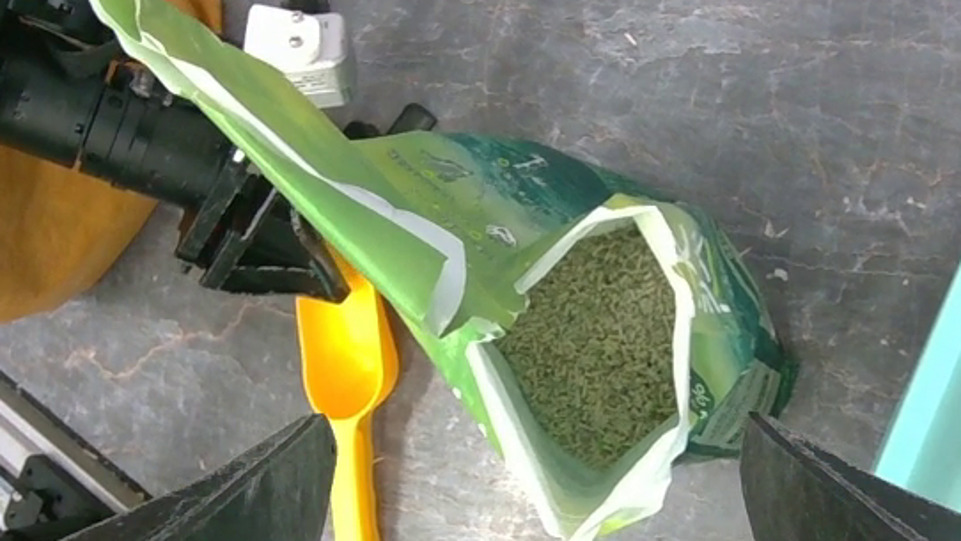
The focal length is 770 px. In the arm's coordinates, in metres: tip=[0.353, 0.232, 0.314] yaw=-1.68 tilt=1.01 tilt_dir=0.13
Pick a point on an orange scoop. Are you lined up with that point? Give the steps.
Orange scoop: pixel (346, 343)
Going straight down, the gripper lands at: (730, 416)
Error right in the image ≈ -0.239 m
Error up in the image ≈ 0.048 m
Image right, in the arm's axes = (cos(yaw), sin(yaw)) = (cos(-1.68), sin(-1.68)) = (-0.109, -0.994)
Image up, in the arm's axes = (-sin(yaw), cos(yaw)) = (0.994, -0.109)
Move = error right * image right + error up * image up = -0.239 * (-0.109, -0.994) + 0.048 * (0.994, -0.109) = (0.074, 0.232) m
Goal = tip + move = (0.353, 0.232) + (0.074, 0.232) = (0.427, 0.464) m
Length of the move = sqrt(0.074^2 + 0.232^2) = 0.244 m
Lined up (within 0.02 m)? 0.244 >= 0.02, so no
